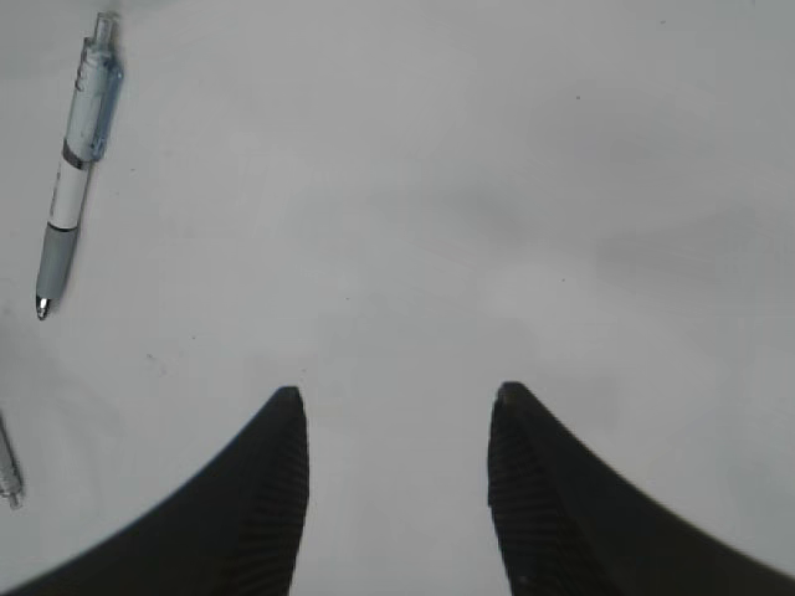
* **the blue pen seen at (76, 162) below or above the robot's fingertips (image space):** above
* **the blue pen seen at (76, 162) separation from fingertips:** 21 cm
